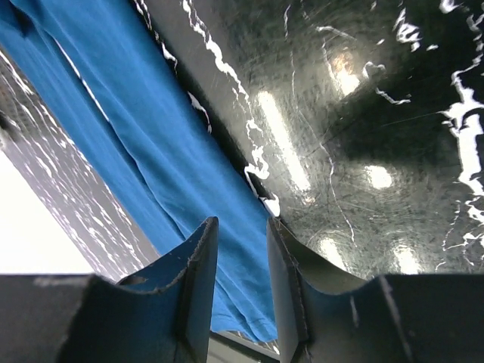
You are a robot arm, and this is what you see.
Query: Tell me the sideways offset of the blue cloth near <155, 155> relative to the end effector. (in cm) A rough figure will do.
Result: left by 7 centimeters
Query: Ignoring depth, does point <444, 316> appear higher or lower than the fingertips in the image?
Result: lower
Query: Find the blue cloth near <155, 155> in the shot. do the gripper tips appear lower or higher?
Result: lower
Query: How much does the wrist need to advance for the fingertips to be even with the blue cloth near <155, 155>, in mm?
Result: 94 millimeters
